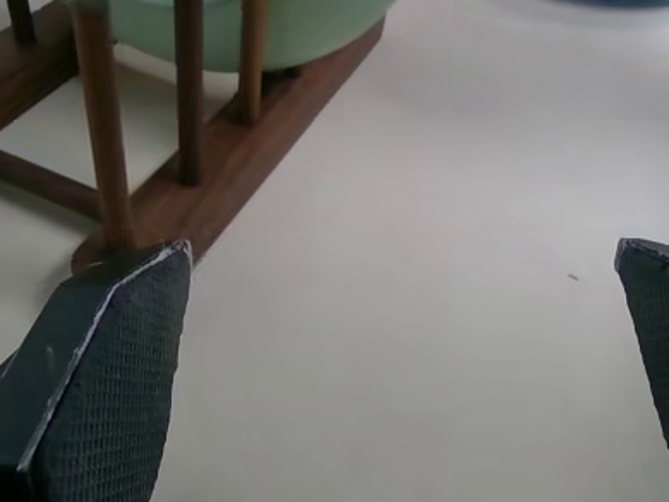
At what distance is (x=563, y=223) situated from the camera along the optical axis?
0.834ft

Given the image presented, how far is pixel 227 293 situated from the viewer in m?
0.211

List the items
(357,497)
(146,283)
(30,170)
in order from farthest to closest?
(30,170)
(357,497)
(146,283)

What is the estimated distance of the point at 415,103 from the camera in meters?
0.296

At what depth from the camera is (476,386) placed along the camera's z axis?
0.199m

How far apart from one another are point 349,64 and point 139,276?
9.10 inches

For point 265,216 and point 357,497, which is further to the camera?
point 265,216

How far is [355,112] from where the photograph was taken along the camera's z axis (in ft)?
0.938

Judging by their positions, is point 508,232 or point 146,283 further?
point 508,232

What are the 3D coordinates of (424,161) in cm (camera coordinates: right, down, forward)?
(3.6, -3.6, 26.9)

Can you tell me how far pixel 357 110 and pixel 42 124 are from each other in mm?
125

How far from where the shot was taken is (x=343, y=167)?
0.260m

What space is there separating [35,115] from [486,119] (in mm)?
185

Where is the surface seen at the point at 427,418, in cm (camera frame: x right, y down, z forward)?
(2.6, 4.6, 19.0)

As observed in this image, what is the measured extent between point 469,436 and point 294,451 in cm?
4.8

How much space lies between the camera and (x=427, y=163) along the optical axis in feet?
0.881

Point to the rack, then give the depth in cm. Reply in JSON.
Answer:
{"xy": [208, 161], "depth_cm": 22.5}

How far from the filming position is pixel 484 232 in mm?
246
